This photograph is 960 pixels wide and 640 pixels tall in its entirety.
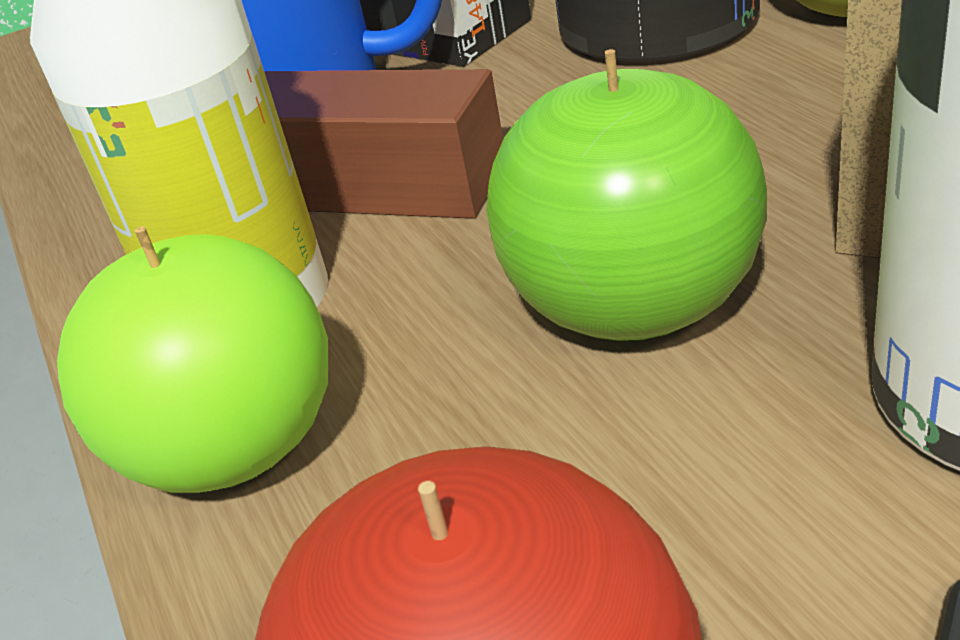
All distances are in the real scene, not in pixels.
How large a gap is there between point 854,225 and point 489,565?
192 millimetres

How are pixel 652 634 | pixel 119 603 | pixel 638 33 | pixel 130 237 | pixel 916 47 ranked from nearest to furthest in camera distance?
pixel 652 634 < pixel 916 47 < pixel 119 603 < pixel 130 237 < pixel 638 33

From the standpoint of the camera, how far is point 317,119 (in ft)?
1.155

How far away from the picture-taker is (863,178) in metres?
0.291

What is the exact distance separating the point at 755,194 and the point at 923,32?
0.248 ft

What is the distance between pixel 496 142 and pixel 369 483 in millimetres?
215

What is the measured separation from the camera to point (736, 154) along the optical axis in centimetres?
25.9

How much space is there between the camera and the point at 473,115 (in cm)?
34.8

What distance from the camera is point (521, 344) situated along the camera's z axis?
30.1 cm

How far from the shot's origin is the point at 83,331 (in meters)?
0.244

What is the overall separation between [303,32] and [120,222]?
0.136 m

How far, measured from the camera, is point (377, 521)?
16.4cm

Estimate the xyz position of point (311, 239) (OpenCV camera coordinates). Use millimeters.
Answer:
(-52, -25, 328)

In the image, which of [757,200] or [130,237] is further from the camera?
[130,237]

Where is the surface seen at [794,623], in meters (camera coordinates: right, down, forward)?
(0.065, 0.062, 0.216)

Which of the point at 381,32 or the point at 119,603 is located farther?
the point at 381,32

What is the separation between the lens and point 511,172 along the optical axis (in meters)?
0.267
